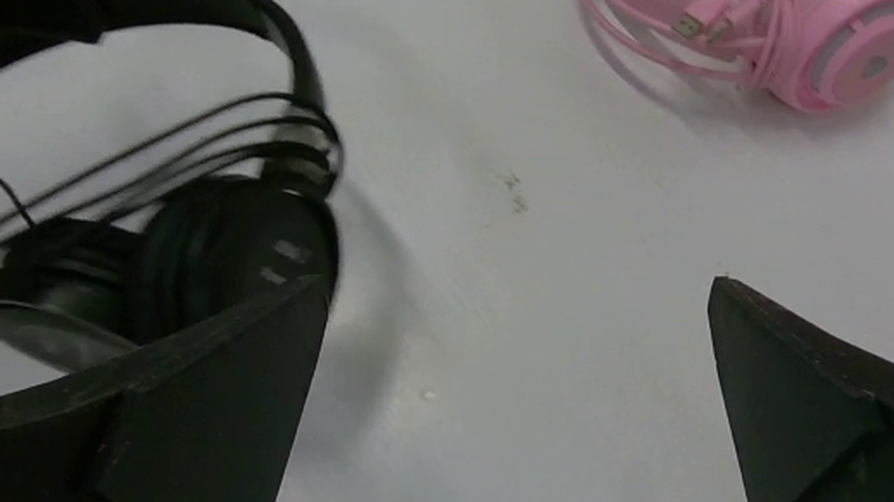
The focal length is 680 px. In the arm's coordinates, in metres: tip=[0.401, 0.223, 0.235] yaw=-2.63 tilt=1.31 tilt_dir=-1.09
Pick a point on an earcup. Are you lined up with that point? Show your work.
Earcup: pixel (872, 4)
Where the gripper would land, going straight down: (473, 423)
Offset right in the image ≈ 0.197 m
Offset up in the image ≈ 0.205 m
Image right, in the arm's axes = (cos(yaw), sin(yaw)) = (cos(-2.63), sin(-2.63)) = (-0.872, -0.490)
Image up, in the arm's axes = (-sin(yaw), cos(yaw)) = (0.490, -0.872)
Move = offset right × image right + offset up × image up = 0.197 × (-0.872, -0.490) + 0.205 × (0.490, -0.872) = (-0.071, -0.275) m
Goal = tip + move = (0.401, 0.223) + (-0.071, -0.275) = (0.330, -0.052) m
Distance to move = √((-0.071)² + (-0.275)²) = 0.284 m
Lined up (within 0.02 m)? 0.284 ≥ 0.02, so no
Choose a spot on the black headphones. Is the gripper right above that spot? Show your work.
Black headphones: pixel (81, 290)
Where the gripper would land, going straight down: (473, 423)
Offset right in the image ≈ -0.122 m
Offset up in the image ≈ 0.014 m
Image right, in the arm's axes = (cos(yaw), sin(yaw)) = (cos(-2.63), sin(-2.63)) = (-0.872, -0.490)
Image up, in the arm's axes = (-sin(yaw), cos(yaw)) = (0.490, -0.872)
Move = offset right × image right + offset up × image up = -0.122 × (-0.872, -0.490) + 0.014 × (0.490, -0.872) = (0.113, 0.048) m
Goal = tip + move = (0.401, 0.223) + (0.113, 0.048) = (0.514, 0.271) m
Distance to move = √(0.113² + 0.048²) = 0.123 m
Lined up (within 0.02 m)? 0.123 ≥ 0.02, so no
